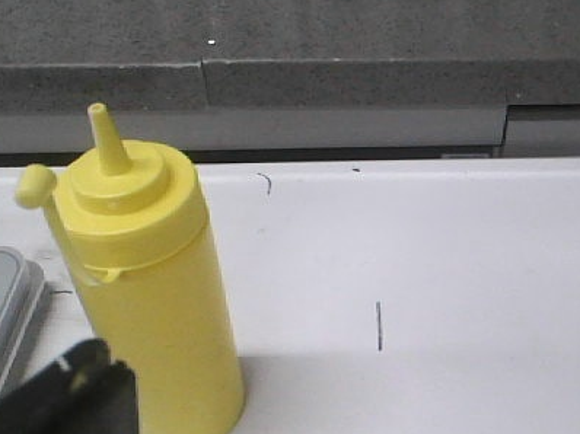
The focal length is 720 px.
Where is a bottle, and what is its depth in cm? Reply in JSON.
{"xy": [127, 216], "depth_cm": 28.0}
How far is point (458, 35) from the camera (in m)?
0.529
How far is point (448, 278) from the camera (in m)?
0.472
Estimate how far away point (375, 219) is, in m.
0.518
